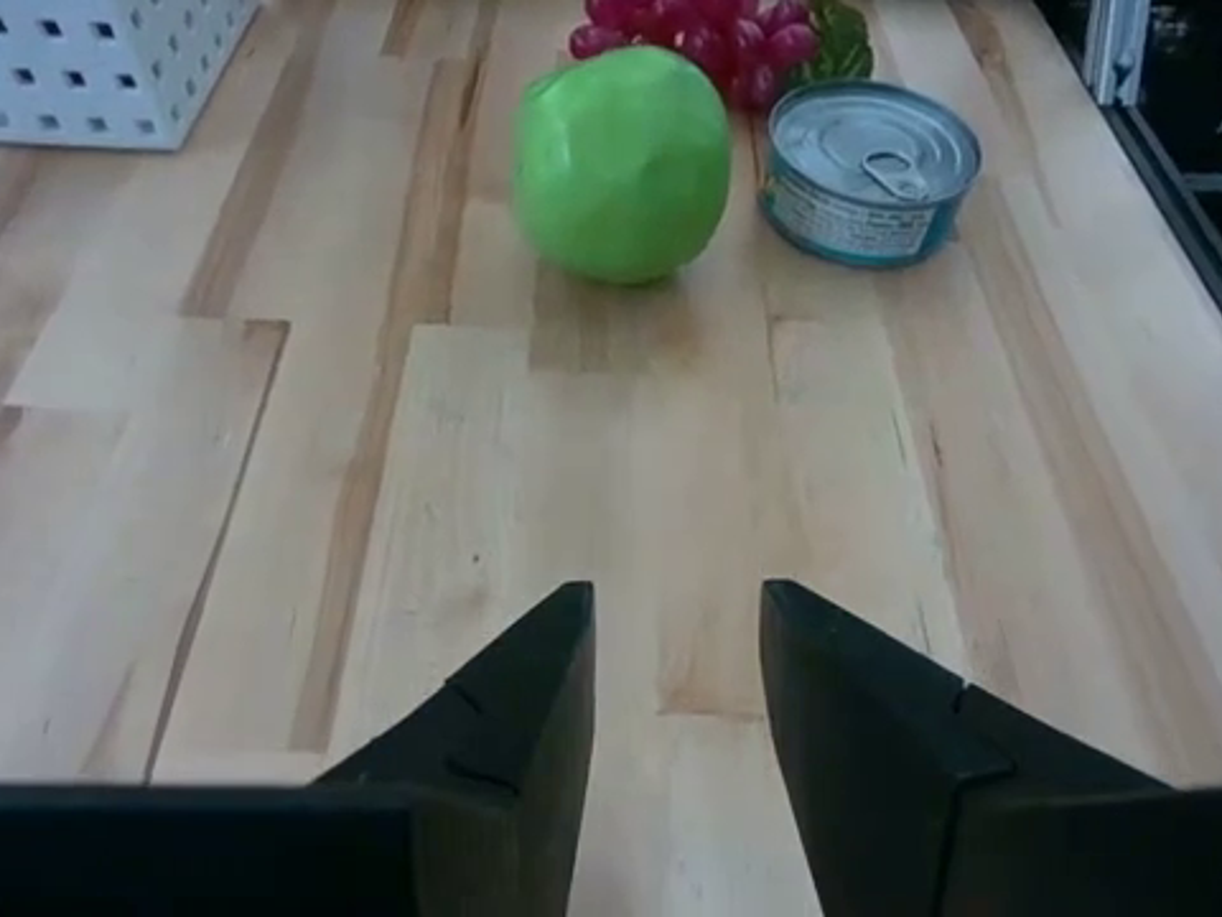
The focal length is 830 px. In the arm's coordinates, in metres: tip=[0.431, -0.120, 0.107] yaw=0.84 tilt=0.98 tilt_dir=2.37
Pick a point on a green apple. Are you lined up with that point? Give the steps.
Green apple: at (622, 161)
Where the gripper would land, going straight down: (622, 824)
Gap right in the picture ≈ -0.003 m
Gap up in the picture ≈ 0.186 m
Picture right, in the arm's axes = (cos(yaw), sin(yaw)) = (cos(0.84), sin(0.84)) = (0.667, 0.745)
Picture up, in the arm's axes = (-sin(yaw), cos(yaw)) = (-0.745, 0.667)
Move = gap right · picture right + gap up · picture up = -0.003 · (0.667, 0.745) + 0.186 · (-0.745, 0.667) = (-0.141, 0.122) m
New position = tip + move = (0.431, -0.120) + (-0.141, 0.122) = (0.290, 0.002) m
Distance to move = √((-0.141)² + 0.122²) = 0.186 m
Lined up (within 0.02 m)? 0.186 ≥ 0.02, so no
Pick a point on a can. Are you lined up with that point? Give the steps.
Can: at (871, 174)
Where the gripper would land, going straight down: (622, 824)
Gap right in the picture ≈ 0.096 m
Gap up in the picture ≈ 0.232 m
Picture right, in the arm's axes = (cos(yaw), sin(yaw)) = (cos(0.84), sin(0.84)) = (0.667, 0.745)
Picture up, in the arm's axes = (-sin(yaw), cos(yaw)) = (-0.745, 0.667)
Move = gap right · picture right + gap up · picture up = 0.096 · (0.667, 0.745) + 0.232 · (-0.745, 0.667) = (-0.109, 0.226) m
New position = tip + move = (0.431, -0.120) + (-0.109, 0.226) = (0.322, 0.106) m
Distance to move = √((-0.109)² + 0.226²) = 0.251 m
Lined up (within 0.02 m)? 0.251 ≥ 0.02, so no
